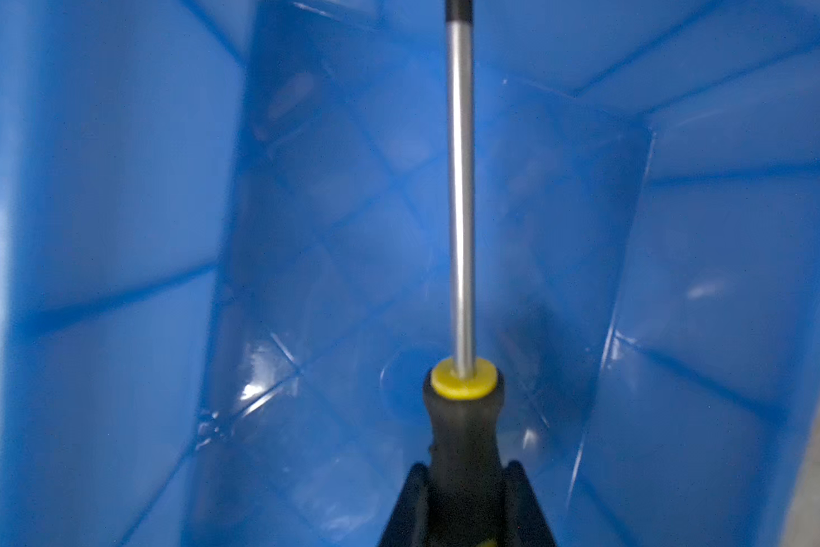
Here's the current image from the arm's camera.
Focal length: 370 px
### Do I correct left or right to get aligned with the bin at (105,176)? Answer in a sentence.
Relative to the gripper, the bin at (105,176) is on the left.

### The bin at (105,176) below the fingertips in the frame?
No.

